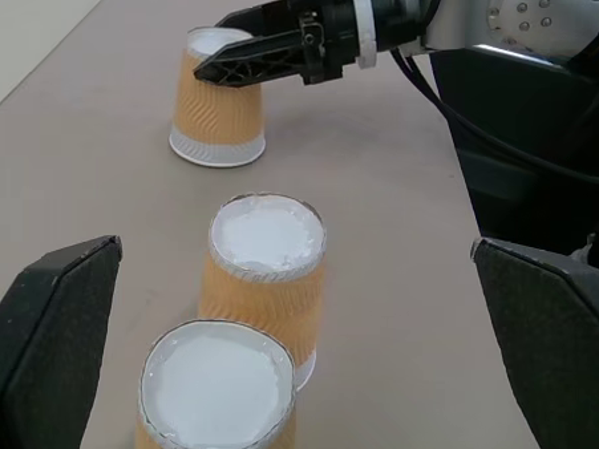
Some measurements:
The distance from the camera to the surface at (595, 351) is 0.072 meters.
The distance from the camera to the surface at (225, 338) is 0.184 meters.
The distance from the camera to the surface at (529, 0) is 0.326 meters.
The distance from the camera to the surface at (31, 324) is 0.064 meters.
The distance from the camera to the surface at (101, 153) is 0.384 meters.
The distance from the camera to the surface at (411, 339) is 0.292 meters.
